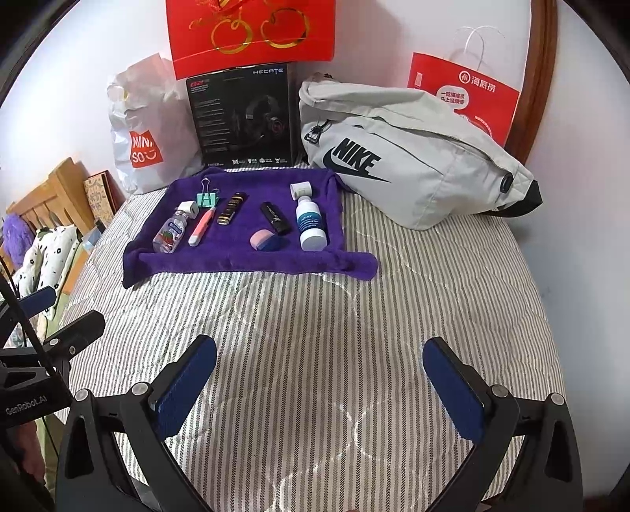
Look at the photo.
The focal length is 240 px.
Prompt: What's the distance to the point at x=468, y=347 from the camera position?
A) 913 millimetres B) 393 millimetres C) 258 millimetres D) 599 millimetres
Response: C

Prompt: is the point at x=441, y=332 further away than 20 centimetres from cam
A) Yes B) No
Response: A

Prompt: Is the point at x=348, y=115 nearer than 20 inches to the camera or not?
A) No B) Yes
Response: B

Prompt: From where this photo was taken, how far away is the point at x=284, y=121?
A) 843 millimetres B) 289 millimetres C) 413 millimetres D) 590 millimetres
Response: C

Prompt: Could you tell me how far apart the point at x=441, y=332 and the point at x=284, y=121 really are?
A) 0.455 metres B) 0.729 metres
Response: A

